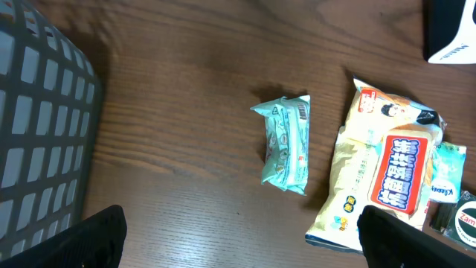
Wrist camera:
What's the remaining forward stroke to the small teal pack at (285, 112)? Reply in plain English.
Counting only the direction the gripper points, the small teal pack at (285, 112) is ahead of the jaw tips by 0.193 m.
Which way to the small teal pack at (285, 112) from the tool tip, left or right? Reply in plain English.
With respect to the fingers, the small teal pack at (285, 112) is located on the right.
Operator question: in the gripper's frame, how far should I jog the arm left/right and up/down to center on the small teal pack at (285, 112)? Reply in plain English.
In the end effector's frame, pointing the fingers straight at the small teal pack at (285, 112) calls for a shift of 0.053 m right and 0.028 m down.
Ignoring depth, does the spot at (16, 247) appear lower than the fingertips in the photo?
Yes.
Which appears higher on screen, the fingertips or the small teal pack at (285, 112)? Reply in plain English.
The small teal pack at (285, 112) is higher in the frame.
